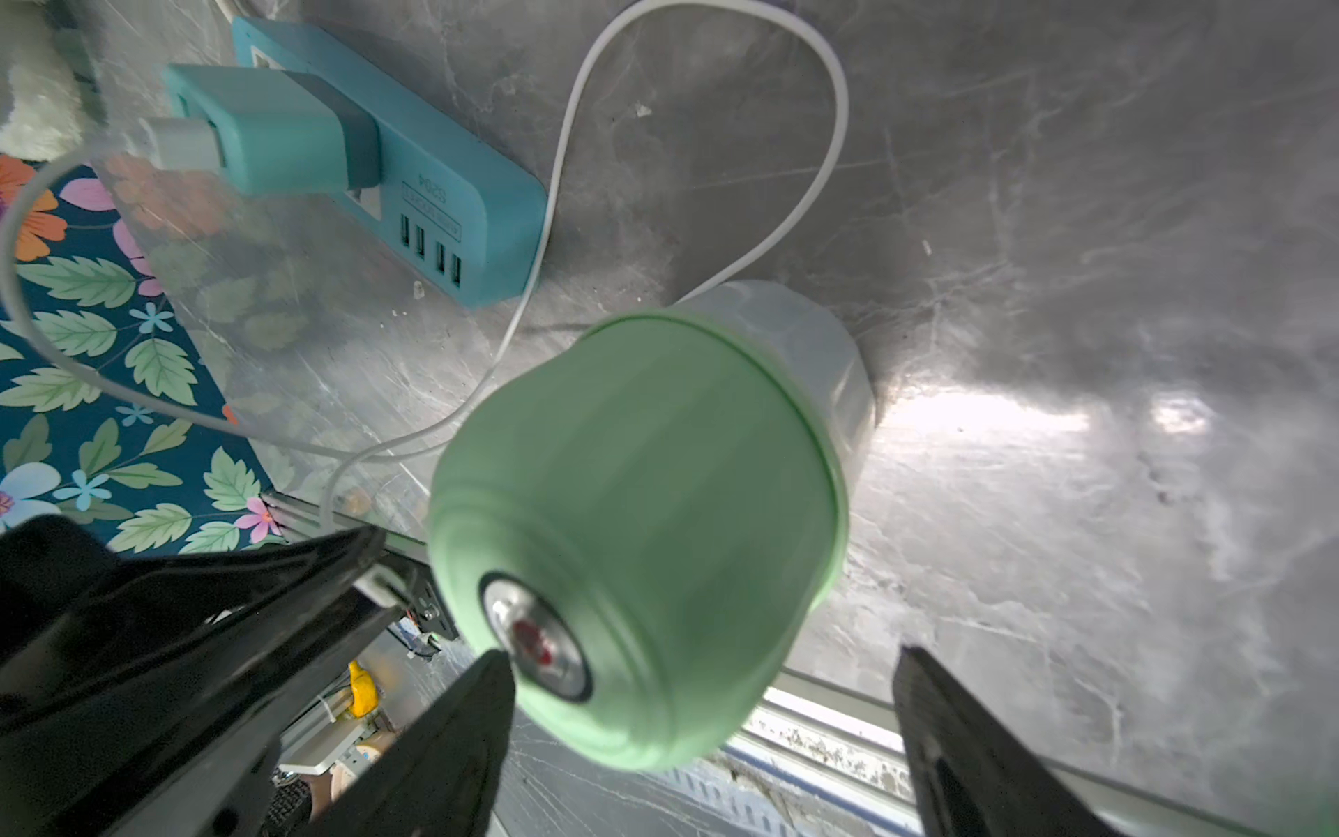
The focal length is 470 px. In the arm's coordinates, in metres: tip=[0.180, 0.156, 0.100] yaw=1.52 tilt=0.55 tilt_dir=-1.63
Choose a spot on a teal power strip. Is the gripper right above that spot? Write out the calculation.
Teal power strip: pixel (453, 207)
Where the gripper would land: (694, 675)
Offset right in the image ~ -0.148 m
Offset up in the image ~ 0.073 m
Image right, in the arm's axes = (cos(yaw), sin(yaw)) = (cos(1.52), sin(1.52)) = (0.051, 0.999)
Image up, in the arm's axes = (-sin(yaw), cos(yaw)) = (-0.999, 0.051)
Move = offset right * image right + offset up * image up = -0.148 * (0.051, 0.999) + 0.073 * (-0.999, 0.051) = (-0.080, -0.144) m
Goal = tip + move = (0.180, 0.156) + (-0.080, -0.144) = (0.100, 0.012) m
Length of the move = sqrt((-0.080)**2 + (-0.144)**2) = 0.165 m
Lined up (within 0.02 m)? 0.165 >= 0.02, so no
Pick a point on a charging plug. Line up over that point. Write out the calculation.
Charging plug: pixel (295, 137)
Where the gripper would land: (694, 675)
Offset right in the image ~ -0.181 m
Offset up in the image ~ 0.094 m
Image right, in the arm's axes = (cos(yaw), sin(yaw)) = (cos(1.52), sin(1.52)) = (0.051, 0.999)
Image up, in the arm's axes = (-sin(yaw), cos(yaw)) = (-0.999, 0.051)
Move = offset right * image right + offset up * image up = -0.181 * (0.051, 0.999) + 0.094 * (-0.999, 0.051) = (-0.103, -0.176) m
Goal = tip + move = (0.180, 0.156) + (-0.103, -0.176) = (0.077, -0.020) m
Length of the move = sqrt((-0.103)**2 + (-0.176)**2) = 0.204 m
Lined up to begin with (within 0.02 m)? 0.204 >= 0.02, so no
